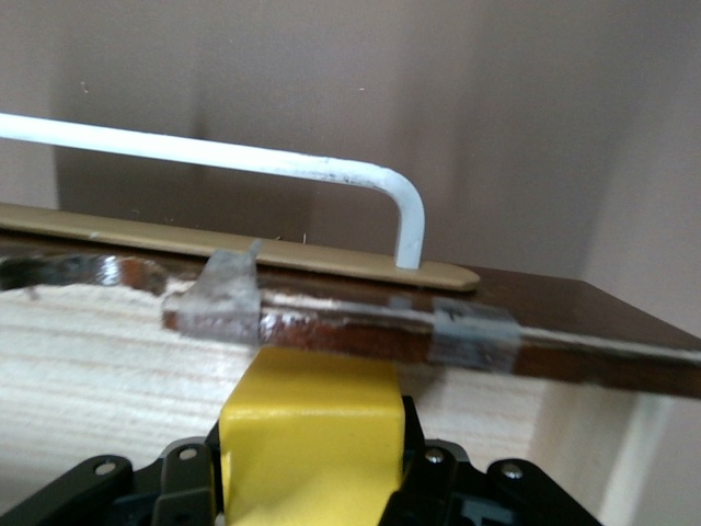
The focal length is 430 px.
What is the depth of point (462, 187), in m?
0.273
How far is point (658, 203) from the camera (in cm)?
26.9
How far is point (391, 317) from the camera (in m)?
0.105
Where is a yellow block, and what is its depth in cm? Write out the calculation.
Pixel: (312, 421)
Edges: (220, 436), (402, 436)
Apparent span = 402 - 220 = 182 px
Actual span ≈ 5.1 cm
Depth = focal length × actual span / apparent span = 430 × 5.1 / 182 = 12.0 cm
